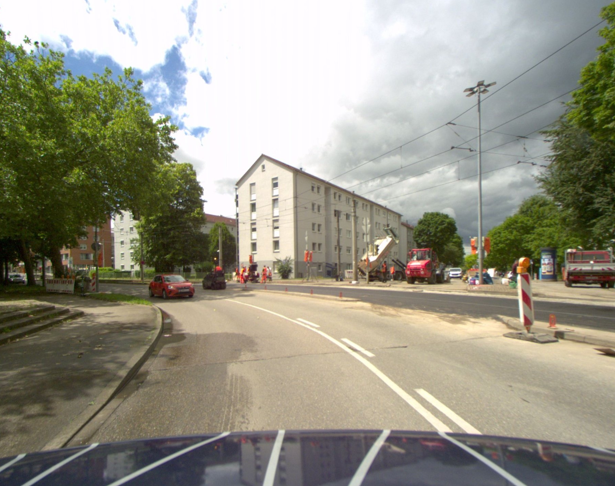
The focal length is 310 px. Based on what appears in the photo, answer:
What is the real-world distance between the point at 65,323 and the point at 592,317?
1483cm

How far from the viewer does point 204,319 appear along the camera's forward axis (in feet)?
34.6

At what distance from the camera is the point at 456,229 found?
74.1 metres

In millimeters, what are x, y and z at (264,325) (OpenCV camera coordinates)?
(-1331, 2501, 9080)

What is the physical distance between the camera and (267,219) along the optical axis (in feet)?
139

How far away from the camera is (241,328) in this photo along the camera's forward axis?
882 centimetres

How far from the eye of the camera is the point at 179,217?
48180 mm

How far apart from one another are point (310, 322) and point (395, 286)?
46.6ft

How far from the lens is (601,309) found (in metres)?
10.3

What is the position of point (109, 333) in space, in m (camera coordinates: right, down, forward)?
(-5.19, 2.36, 7.50)

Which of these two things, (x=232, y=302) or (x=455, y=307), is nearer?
(x=455, y=307)

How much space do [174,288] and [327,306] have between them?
944cm

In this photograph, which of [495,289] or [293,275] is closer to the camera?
[495,289]

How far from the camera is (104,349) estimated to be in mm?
6003

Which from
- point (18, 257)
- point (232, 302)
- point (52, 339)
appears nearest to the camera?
point (52, 339)

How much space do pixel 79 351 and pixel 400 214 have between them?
251 ft

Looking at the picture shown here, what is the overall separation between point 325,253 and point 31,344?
4080 centimetres

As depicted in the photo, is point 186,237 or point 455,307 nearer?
point 455,307

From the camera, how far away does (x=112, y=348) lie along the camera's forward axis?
6.09 m

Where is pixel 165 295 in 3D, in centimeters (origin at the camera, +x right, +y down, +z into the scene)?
(-828, 301, 1709)

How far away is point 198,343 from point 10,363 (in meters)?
3.41

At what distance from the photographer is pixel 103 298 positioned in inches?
645

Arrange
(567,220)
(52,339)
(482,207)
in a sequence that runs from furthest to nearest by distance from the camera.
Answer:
(567,220) > (482,207) > (52,339)
